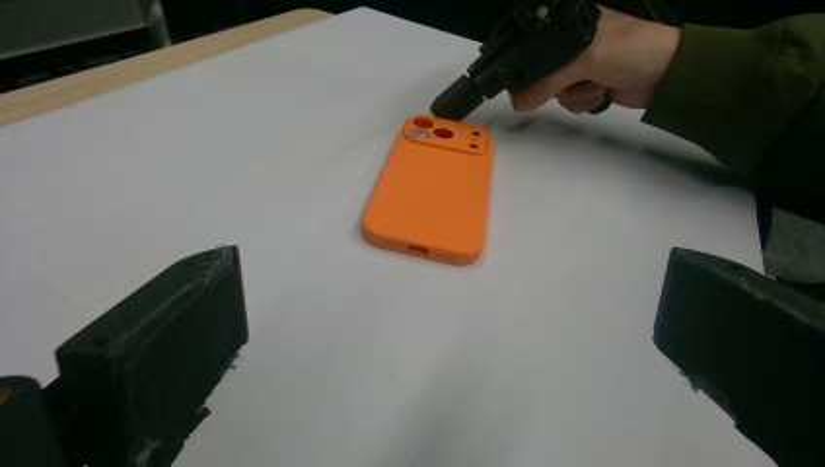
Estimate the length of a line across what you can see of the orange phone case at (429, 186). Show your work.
True size ≈ 7.3 cm
Edges: (380, 176), (487, 199)
Size in the image = √((487 - 380)² + (199 - 176)²) = 109 px
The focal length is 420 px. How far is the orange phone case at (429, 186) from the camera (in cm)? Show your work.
Depth = focal length × true size / size in the image = 420 × 7.3 / 109 = 28.1 cm
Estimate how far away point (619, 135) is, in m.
0.395
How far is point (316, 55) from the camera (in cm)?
44.3
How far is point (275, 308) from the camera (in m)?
0.215
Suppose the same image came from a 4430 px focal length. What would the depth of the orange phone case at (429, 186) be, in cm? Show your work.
Depth = focal length × true size / size in the image = 4430 × 7.3 / 109 = 296.7 cm
